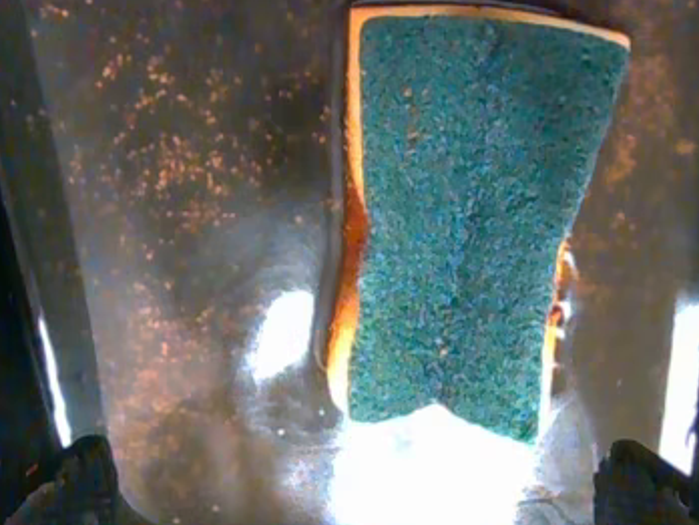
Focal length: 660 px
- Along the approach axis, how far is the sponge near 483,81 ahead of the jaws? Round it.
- Still 2 in.
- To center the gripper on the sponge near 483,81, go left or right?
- The answer is right.
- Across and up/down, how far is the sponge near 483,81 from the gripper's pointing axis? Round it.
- It's 1 in to the right and 2 in up.
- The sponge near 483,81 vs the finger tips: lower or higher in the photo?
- In the photo, the sponge near 483,81 appears higher than the finger tips.
